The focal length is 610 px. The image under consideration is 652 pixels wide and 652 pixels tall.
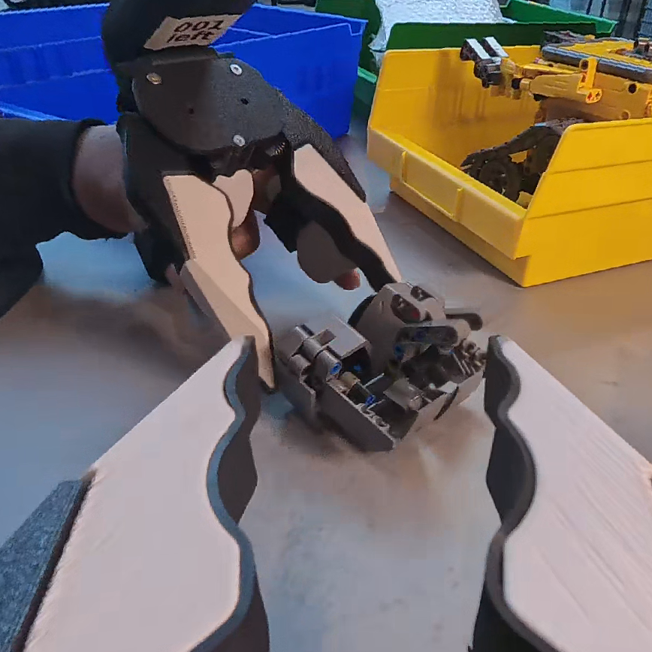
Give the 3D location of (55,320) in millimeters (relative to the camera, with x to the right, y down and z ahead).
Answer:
(-146, 1, 353)

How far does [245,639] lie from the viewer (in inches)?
2.64

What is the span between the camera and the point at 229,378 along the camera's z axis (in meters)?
0.118

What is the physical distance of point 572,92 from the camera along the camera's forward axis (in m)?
0.401

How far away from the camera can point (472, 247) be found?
16.78 inches

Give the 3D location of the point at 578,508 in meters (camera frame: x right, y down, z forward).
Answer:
(0.036, 0.026, 0.080)

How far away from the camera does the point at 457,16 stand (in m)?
0.721

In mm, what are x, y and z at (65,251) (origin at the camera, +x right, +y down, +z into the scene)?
(-168, -44, 426)

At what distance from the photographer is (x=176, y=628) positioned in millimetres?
67

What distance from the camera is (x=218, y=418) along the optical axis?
10.6 cm

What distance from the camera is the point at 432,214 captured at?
1.547 feet

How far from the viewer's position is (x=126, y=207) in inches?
12.90
